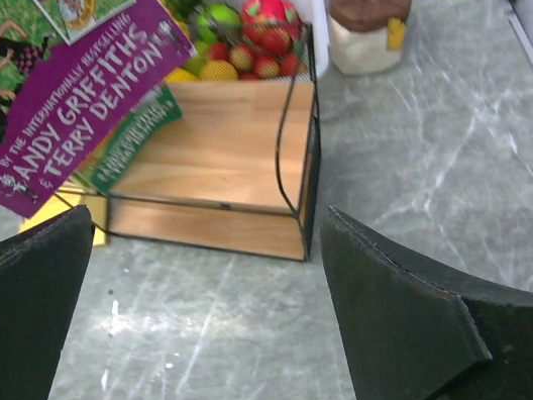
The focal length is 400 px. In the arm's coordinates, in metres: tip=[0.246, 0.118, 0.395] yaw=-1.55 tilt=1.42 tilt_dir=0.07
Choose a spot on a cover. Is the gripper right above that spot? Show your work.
Cover: pixel (29, 38)
Where the gripper would land: (306, 345)
Error right in the picture ≈ -0.066 m
Error up in the picture ≈ 0.071 m
Picture right, in the arm's axes = (cos(yaw), sin(yaw)) = (cos(-1.55), sin(-1.55)) = (0.021, -1.000)
Picture up, in the arm's axes = (-sin(yaw), cos(yaw)) = (1.000, 0.021)
Move = error right × picture right + error up × picture up = -0.066 × (0.021, -1.000) + 0.071 × (1.000, 0.021) = (0.070, 0.067) m
Target = tip + move = (0.246, 0.118) + (0.070, 0.067) = (0.316, 0.185) m
Length of the move = √(0.070² + 0.067²) = 0.097 m
Lined up (within 0.02 m)? 0.097 ≥ 0.02, so no
